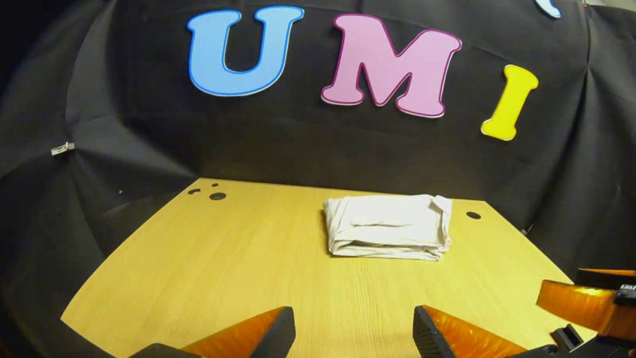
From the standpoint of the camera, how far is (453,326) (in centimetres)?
9.6

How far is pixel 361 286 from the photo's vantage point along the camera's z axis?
42.3cm

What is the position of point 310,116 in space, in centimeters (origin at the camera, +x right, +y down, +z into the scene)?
(-2.4, -20.1, 69.4)

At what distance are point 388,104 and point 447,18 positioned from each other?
341mm

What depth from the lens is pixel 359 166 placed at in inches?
30.78

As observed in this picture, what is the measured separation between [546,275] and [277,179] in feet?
2.907

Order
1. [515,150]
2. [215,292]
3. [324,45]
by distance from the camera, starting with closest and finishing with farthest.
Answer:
[215,292] < [324,45] < [515,150]

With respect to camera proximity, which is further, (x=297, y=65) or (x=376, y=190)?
(x=376, y=190)

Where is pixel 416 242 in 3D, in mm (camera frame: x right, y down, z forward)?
(221, 163, 517)

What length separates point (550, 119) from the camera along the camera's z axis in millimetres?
570

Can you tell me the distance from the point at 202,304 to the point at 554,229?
1162 mm

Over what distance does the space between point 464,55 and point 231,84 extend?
2.135 feet

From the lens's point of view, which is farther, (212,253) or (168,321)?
(212,253)

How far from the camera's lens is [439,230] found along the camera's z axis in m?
0.541

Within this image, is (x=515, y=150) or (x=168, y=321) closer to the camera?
(x=168, y=321)

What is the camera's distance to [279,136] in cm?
74.2

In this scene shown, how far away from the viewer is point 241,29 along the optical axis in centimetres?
54.9

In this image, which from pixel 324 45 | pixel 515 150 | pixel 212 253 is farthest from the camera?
pixel 515 150

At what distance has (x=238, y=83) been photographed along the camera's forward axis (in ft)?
2.095

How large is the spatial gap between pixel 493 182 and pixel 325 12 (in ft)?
2.748

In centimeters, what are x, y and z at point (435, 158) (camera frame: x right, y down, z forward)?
(37.0, -7.8, 73.3)

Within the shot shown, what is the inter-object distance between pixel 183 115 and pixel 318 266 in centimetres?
65.5

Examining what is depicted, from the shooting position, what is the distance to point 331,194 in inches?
32.55
